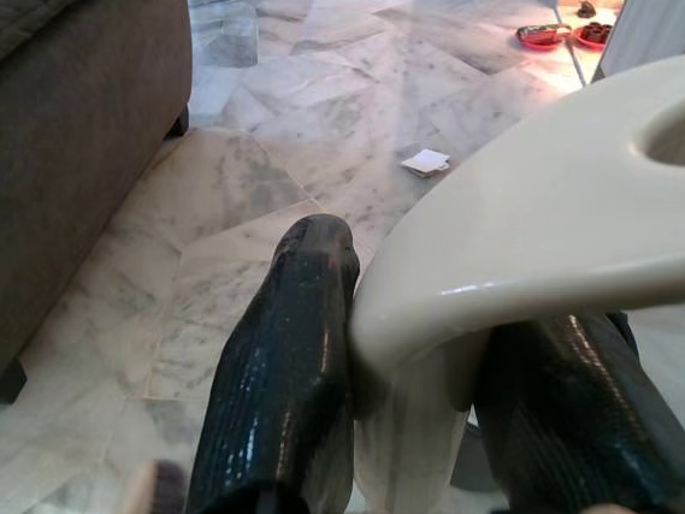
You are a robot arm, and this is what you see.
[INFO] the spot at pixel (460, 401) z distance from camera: 8.0 centimeters
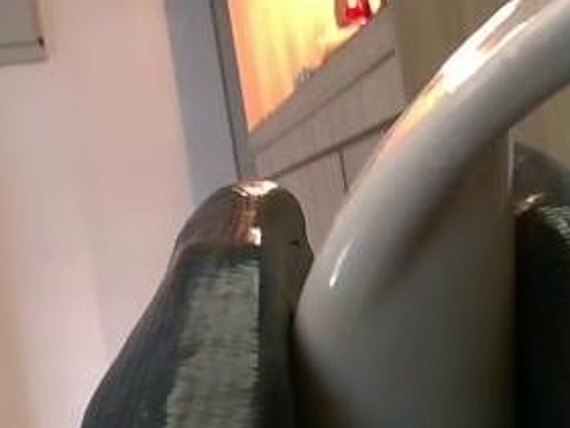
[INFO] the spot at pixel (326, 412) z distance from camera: 6.8 centimeters
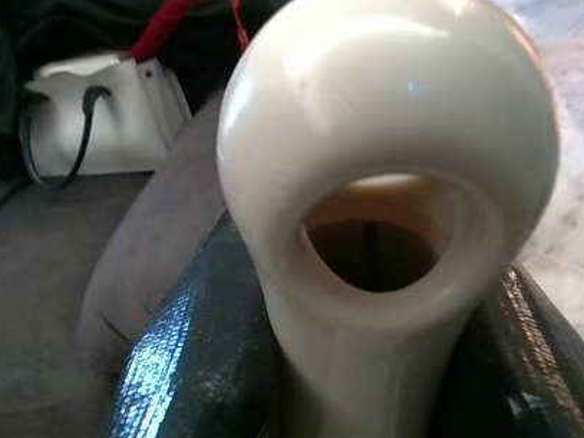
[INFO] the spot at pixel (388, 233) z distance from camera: 6.6 centimeters
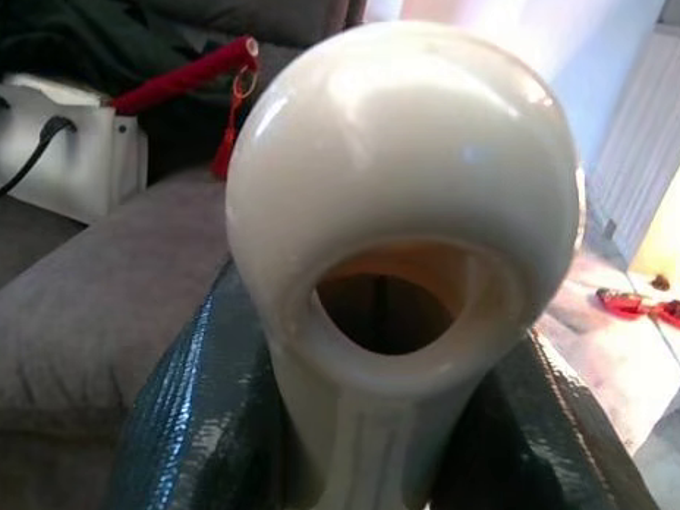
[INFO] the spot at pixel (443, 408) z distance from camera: 6.3 centimeters
